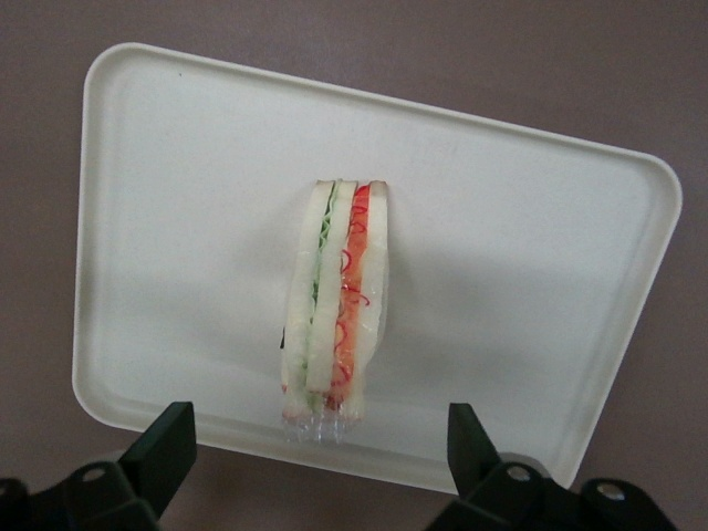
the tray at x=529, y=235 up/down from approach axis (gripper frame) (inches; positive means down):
-2.2
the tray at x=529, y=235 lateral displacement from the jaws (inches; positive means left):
-5.0
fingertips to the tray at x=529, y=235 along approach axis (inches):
5.1
